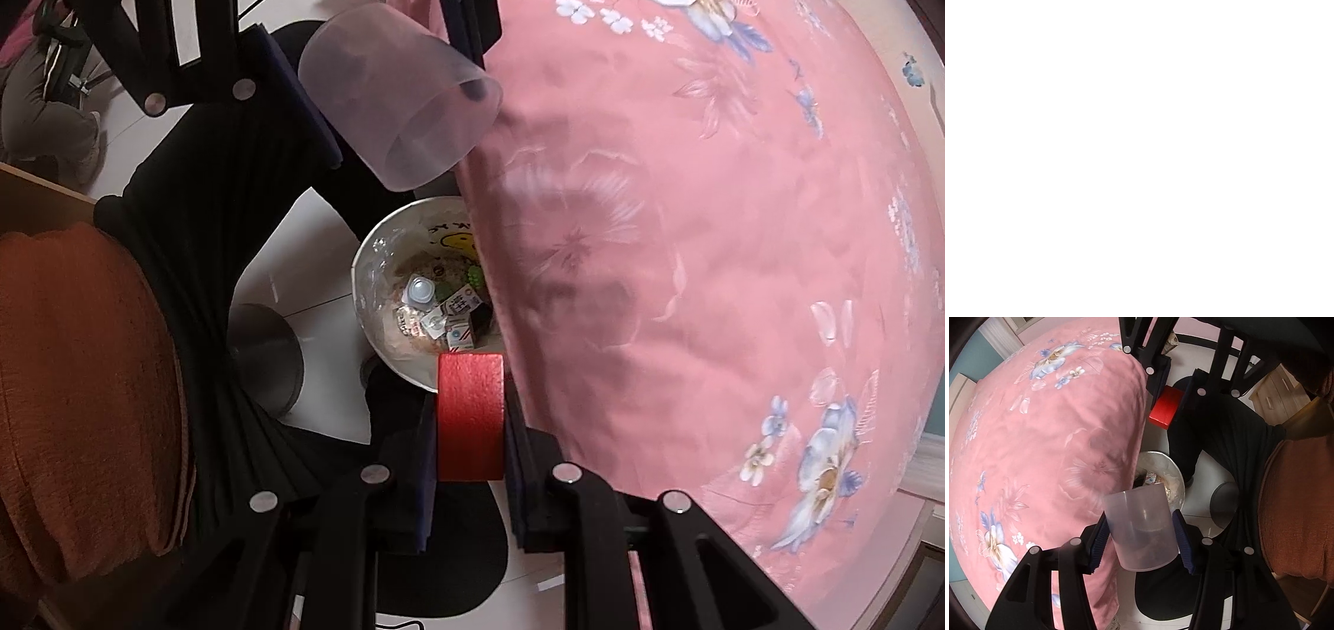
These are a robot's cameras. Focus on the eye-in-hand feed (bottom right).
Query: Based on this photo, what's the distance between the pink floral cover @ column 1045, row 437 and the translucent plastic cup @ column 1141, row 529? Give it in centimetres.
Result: 26.4 cm
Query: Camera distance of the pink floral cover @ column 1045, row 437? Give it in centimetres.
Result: 23.4 cm
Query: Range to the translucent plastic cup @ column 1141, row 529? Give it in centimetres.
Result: 8.5 cm
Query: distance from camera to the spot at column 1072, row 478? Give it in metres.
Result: 0.222 m
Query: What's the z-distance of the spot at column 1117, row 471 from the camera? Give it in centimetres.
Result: 27.9 cm
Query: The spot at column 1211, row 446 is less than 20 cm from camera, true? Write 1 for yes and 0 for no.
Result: 0
